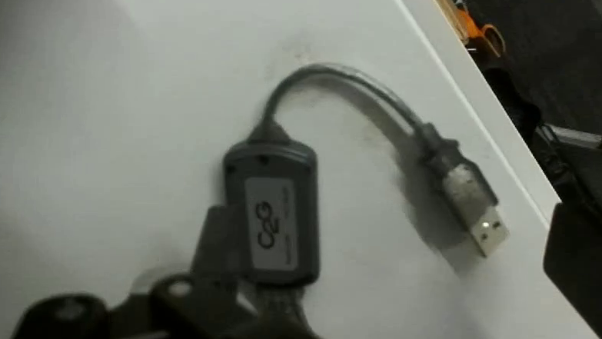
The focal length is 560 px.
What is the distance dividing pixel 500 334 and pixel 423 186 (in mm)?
70

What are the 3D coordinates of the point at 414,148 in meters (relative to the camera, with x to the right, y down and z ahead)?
(0.039, -0.007, 0.194)

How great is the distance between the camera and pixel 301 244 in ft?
0.64

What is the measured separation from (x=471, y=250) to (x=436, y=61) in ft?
0.23

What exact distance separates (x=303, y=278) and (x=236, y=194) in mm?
38

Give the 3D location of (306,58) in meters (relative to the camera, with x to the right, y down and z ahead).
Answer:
(0.002, -0.036, 0.186)

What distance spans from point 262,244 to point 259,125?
1.62 inches

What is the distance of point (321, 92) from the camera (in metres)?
0.19

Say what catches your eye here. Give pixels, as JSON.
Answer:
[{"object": "dark USB adapter cable", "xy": [273, 214]}]

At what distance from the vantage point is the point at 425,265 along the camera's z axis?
20.8 cm

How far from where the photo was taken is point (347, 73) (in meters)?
0.18

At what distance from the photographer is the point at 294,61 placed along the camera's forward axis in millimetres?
187

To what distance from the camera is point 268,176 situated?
0.19m

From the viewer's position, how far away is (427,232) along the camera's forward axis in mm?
204

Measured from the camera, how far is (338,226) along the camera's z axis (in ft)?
0.68
